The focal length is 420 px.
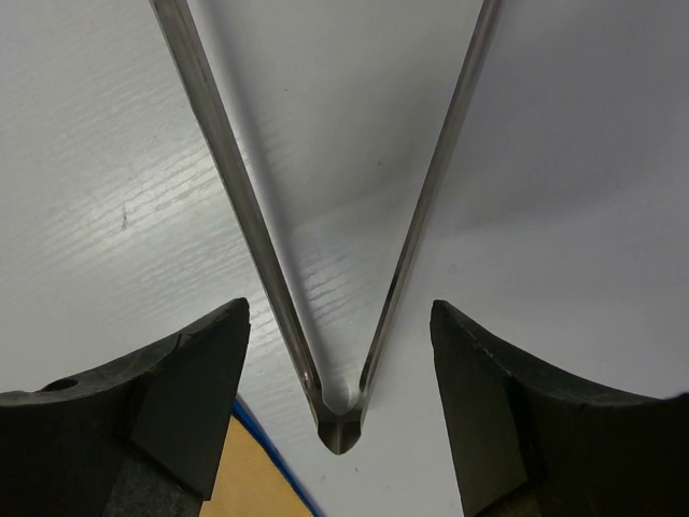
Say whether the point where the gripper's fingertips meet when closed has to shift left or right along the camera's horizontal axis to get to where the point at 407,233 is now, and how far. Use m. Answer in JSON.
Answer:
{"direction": "right", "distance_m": 0.028}

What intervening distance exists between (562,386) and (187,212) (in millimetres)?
153

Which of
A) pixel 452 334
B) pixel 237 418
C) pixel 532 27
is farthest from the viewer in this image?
pixel 237 418

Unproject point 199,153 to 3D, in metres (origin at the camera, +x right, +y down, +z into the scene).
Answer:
(-0.061, -0.041, 0.168)

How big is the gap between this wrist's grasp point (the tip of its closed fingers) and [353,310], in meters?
0.043

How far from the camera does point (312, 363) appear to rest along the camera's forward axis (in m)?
0.203

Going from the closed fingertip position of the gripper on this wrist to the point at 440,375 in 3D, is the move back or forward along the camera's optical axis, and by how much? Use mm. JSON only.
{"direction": "back", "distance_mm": 19}

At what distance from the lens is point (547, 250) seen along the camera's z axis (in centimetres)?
17.8

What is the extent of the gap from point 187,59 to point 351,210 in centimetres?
8.3

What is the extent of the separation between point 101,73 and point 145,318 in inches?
4.13

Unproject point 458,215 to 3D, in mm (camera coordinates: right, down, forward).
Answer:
(43, -16, 174)

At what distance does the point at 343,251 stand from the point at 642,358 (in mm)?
148

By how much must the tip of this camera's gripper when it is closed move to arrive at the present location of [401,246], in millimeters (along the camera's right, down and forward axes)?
(26, -23, 30)

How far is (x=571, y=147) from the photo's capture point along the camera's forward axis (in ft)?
0.531

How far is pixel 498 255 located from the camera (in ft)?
0.588

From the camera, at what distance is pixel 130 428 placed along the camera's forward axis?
7.3 centimetres

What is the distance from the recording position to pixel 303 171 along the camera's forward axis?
0.169 metres

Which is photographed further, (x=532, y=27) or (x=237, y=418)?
(x=237, y=418)

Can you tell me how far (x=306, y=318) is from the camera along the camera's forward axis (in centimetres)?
19.4

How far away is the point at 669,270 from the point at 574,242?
0.044m

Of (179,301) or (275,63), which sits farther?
(179,301)

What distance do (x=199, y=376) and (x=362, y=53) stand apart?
0.121m

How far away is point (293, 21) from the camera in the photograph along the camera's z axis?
0.490ft

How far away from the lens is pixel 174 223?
17.9 centimetres

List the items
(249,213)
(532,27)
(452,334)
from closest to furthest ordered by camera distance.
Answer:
(452,334) < (532,27) < (249,213)

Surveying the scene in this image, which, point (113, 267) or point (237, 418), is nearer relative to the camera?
point (113, 267)

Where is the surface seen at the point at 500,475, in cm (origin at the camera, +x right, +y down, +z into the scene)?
(2.7, 4.0, 7.7)
